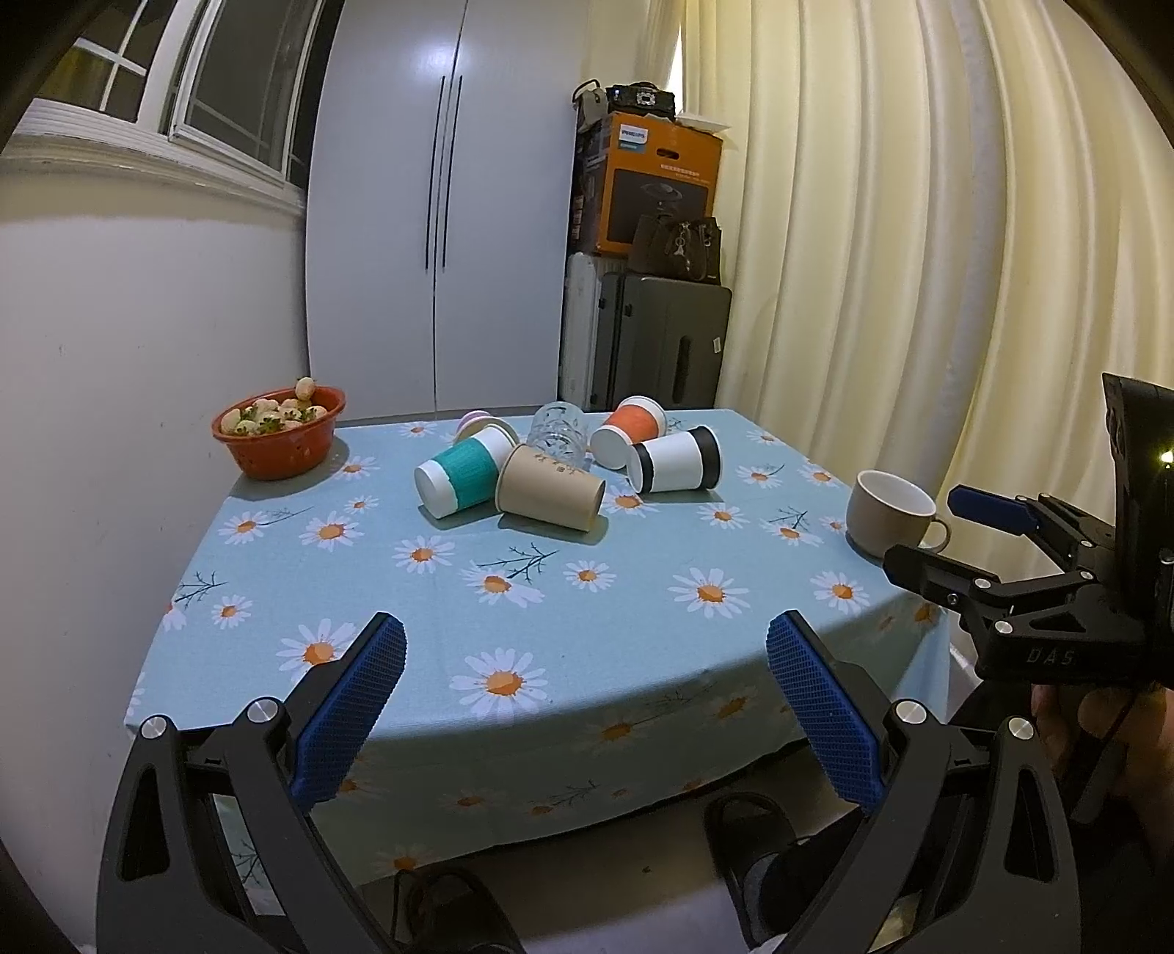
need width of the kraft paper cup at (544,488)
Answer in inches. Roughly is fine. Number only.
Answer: 2
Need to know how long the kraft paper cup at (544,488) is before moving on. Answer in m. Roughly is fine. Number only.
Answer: 0.09
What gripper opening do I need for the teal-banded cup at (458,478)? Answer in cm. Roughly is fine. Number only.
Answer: 6
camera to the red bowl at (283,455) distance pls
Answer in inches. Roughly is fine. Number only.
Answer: 17
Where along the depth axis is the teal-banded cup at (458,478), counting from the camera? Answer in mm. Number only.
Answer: 408
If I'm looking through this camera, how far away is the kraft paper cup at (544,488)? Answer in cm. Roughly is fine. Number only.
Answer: 40
